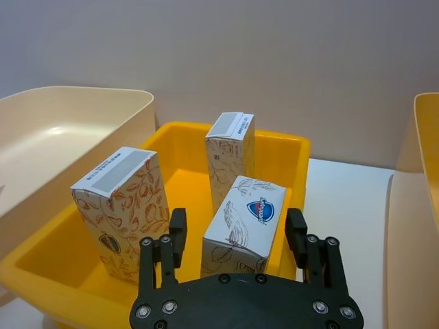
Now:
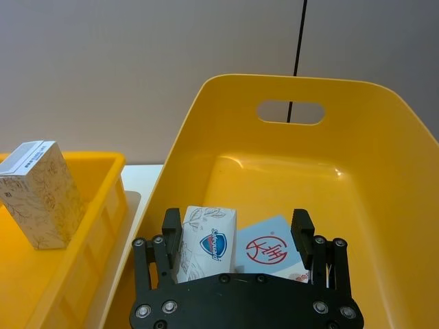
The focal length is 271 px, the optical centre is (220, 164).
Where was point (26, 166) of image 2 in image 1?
[239, 132]
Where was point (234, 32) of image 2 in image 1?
out of view
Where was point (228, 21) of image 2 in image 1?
out of view
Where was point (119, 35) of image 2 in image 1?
[318, 20]
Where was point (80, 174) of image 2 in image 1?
[257, 153]
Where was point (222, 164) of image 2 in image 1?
hidden
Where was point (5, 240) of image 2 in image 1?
[184, 202]
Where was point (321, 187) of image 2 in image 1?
out of view
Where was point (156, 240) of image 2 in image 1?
on the gripper
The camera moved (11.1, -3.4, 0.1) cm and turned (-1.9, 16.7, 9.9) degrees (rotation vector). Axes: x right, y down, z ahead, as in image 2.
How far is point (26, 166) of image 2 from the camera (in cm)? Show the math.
Same point in image 1: (239, 132)
Lens distortion: small
Corrected for the turn = (239, 132) rotated by (1.9, -16.7, -9.9) degrees = (152, 126)
Shift in x = 152 - 26 = 126 px
Pixels from centre = 152 - 220 = -68 px
Depth = (focal length · move right - pixels from centre · move ahead) / shift = (271 · 11.1 - (-68) · 0.1) / 126 = (3008.1 - (-6.8)) / 126 = 3014.9 / 126 = 23.9 cm
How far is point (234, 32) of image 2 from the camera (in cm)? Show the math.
Same point in image 1: out of view, so can't triangulate
Depth ≈ 32.1 cm
